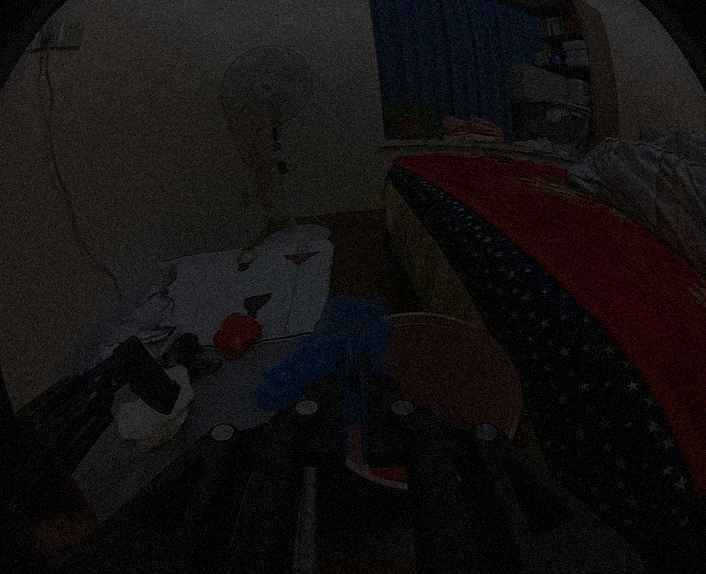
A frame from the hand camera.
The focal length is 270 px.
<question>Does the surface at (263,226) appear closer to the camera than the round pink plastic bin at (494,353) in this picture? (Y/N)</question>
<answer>N</answer>
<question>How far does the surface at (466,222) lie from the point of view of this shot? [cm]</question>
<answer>40.0 cm</answer>
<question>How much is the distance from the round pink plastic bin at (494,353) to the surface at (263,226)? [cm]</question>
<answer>152.2 cm</answer>
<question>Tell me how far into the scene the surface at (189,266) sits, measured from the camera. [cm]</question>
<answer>59.5 cm</answer>
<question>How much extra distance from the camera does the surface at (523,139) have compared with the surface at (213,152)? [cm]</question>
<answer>82.1 cm</answer>
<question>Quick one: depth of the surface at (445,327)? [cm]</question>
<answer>37.5 cm</answer>
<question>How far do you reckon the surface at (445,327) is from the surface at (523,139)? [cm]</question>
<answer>237.3 cm</answer>
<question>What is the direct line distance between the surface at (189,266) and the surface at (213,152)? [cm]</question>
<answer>64.3 cm</answer>
